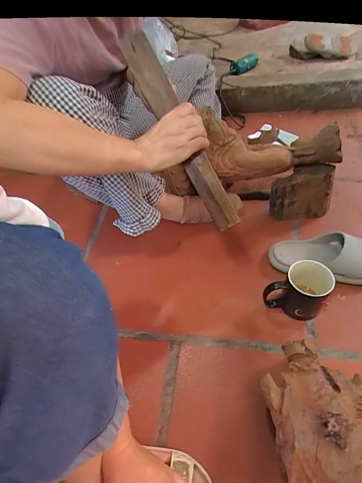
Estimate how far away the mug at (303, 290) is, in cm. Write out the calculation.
Endpoints: (320, 262), (287, 315)
Actual size: about 12.1 cm
Size in pixels = sqrt((320 - 287)^2 + (315 - 262)^2) = 62 px
Focal length: about 300 px
Distance from the camera = focal length * actual size / size in pixels = 300 * 12.1 / 62 = 58.5 cm
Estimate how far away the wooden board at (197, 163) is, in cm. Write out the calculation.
Endpoints: (126, 35), (227, 227)
Actual size: about 36.8 cm
Size in pixels = sqrt((227 - 126)^2 + (227 - 35)^2) = 217 px
Distance from the camera = focal length * actual size / size in pixels = 300 * 36.8 / 217 = 50.9 cm
